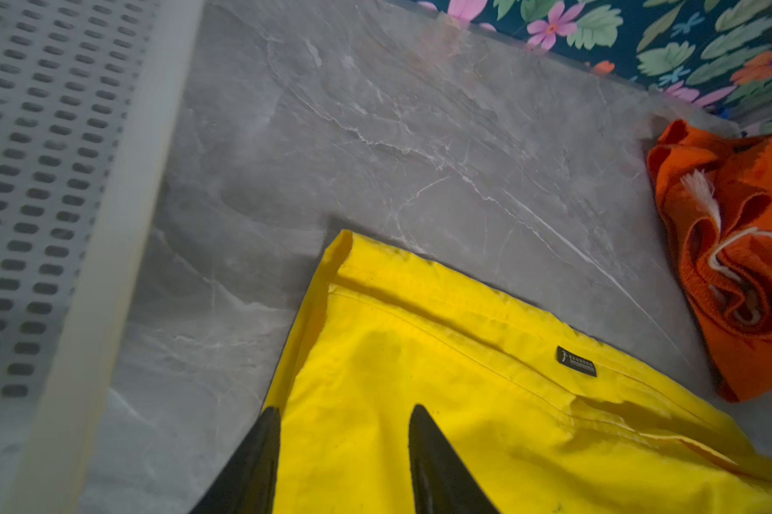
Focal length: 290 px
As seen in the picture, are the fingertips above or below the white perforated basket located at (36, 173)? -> below
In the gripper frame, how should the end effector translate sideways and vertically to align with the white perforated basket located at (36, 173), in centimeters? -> left: 17.1 and up: 5.4
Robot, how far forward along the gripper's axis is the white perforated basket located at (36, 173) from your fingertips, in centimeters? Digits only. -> 10.6
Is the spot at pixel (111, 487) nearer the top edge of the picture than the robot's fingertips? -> no
